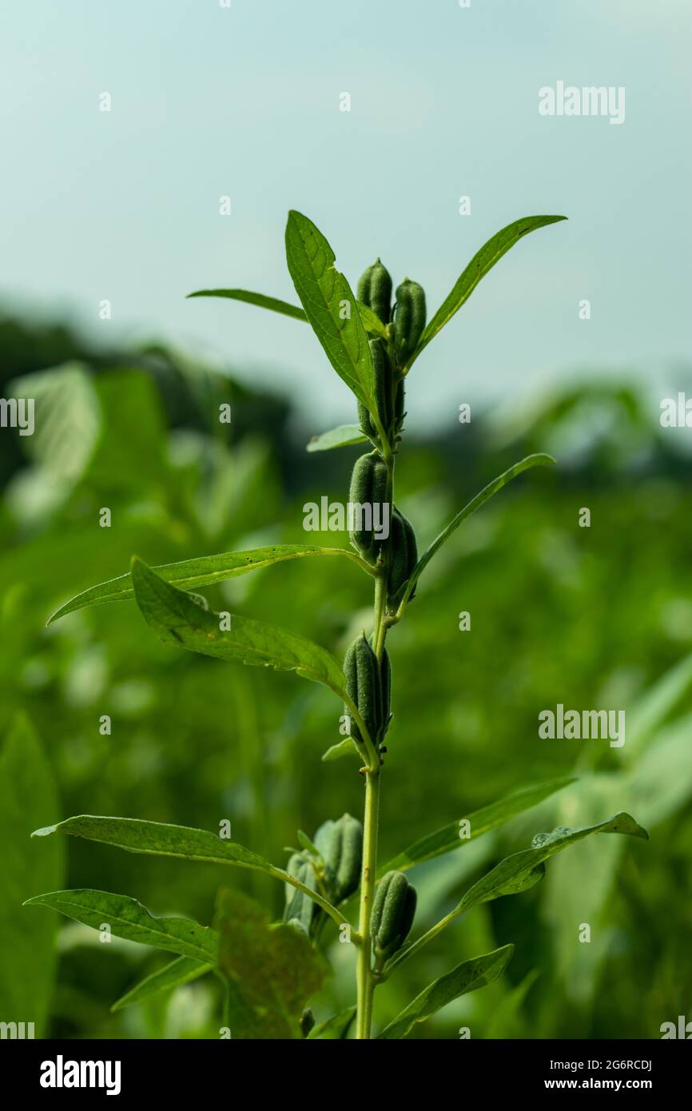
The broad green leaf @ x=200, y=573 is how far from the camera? About 0.426 m
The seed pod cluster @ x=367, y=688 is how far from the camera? About 0.412 m
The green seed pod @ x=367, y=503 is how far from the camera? About 0.415 m
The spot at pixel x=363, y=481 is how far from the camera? About 0.416 m
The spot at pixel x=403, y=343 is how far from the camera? About 0.428 m
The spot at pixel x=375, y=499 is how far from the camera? About 0.417 m
